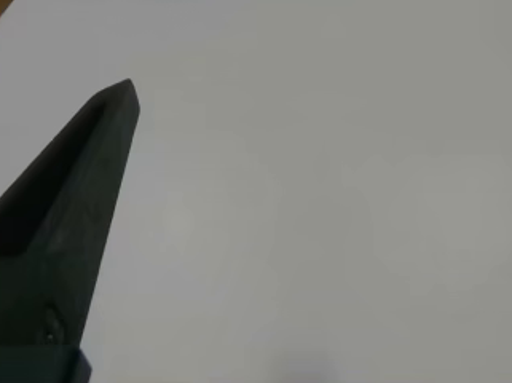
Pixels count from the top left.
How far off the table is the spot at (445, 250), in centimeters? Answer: 0.0 cm
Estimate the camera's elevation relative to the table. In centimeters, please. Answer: 22.3 cm
